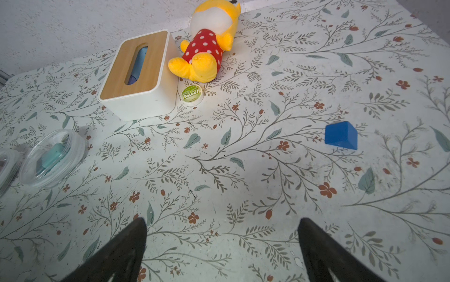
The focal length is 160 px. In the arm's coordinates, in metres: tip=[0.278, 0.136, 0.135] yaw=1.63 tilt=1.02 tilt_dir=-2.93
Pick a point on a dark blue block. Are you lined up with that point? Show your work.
Dark blue block: at (341, 135)
Going straight down, the gripper lands at: (246, 234)
Gap right in the picture ≈ 0.140 m
Gap up in the picture ≈ 0.111 m
Picture right, in the arm's axes = (cos(yaw), sin(yaw)) = (cos(1.63), sin(1.63)) = (-0.059, 0.998)
Picture up, in the arm's axes = (-sin(yaw), cos(yaw)) = (-0.998, -0.059)
Move = gap right × picture right + gap up × picture up = 0.140 × (-0.059, 0.998) + 0.111 × (-0.998, -0.059) = (-0.119, 0.133) m
Goal = tip + move = (0.278, 0.136) + (-0.119, 0.133) = (0.159, 0.269) m
Distance to move = √((-0.119)² + 0.133²) = 0.178 m
Lined up (within 0.02 m)? 0.178 ≥ 0.02, so no
